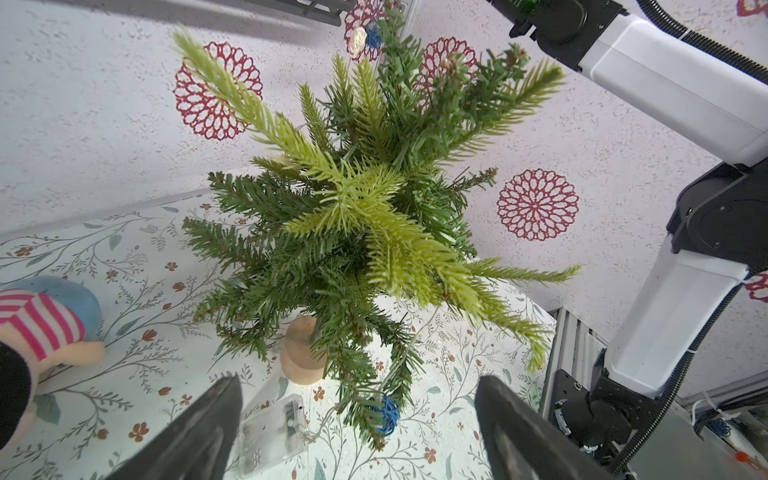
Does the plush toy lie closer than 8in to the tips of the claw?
No.
